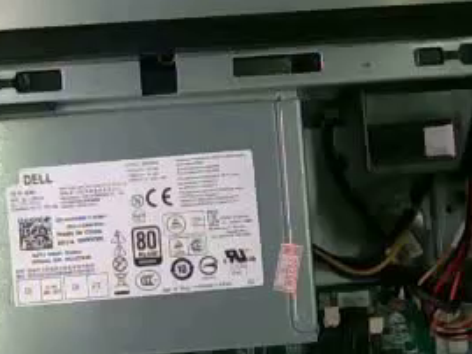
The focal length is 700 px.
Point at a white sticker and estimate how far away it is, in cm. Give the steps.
Pixel: (146, 226)
Edge pixels: (9, 239), (257, 218)
Size in the image = √((257 − 9)² + (239 − 218)²) = 249 px
True size ≈ 7.7 cm
Depth = focal length × true size ÷ size in the image = 700 × 7.7 ÷ 249 = 21.6 cm
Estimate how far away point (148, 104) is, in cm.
21.6
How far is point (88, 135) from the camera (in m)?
0.217
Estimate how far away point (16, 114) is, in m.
0.216
